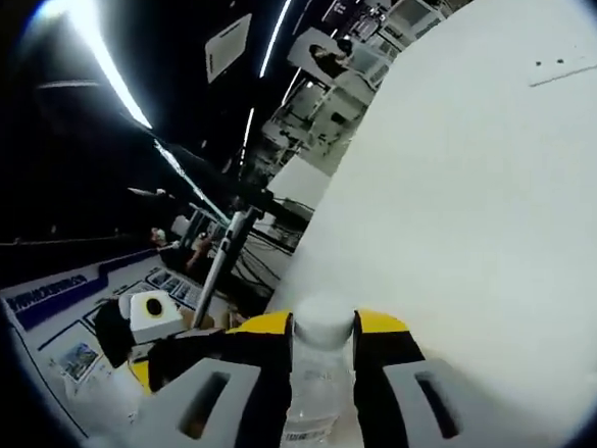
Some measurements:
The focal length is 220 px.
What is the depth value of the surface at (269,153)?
approximately 532.3 centimetres
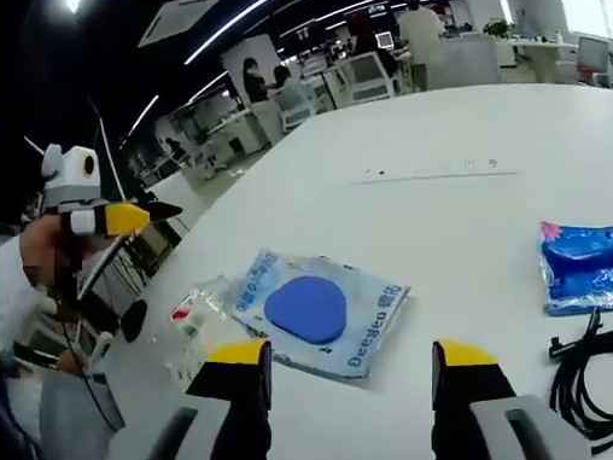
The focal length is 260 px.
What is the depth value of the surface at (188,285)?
approximately 45.1 centimetres
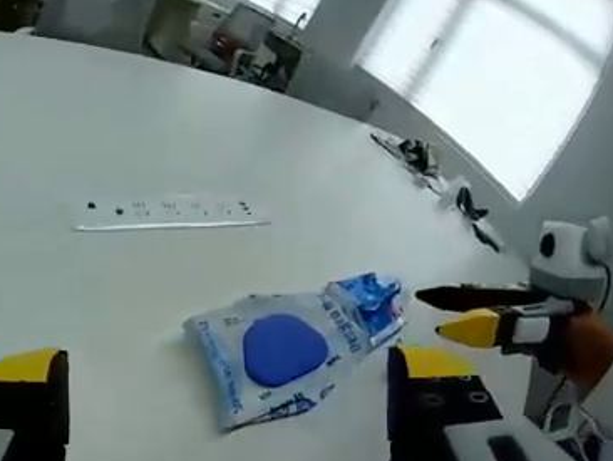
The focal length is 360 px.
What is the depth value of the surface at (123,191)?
approximately 38.6 centimetres
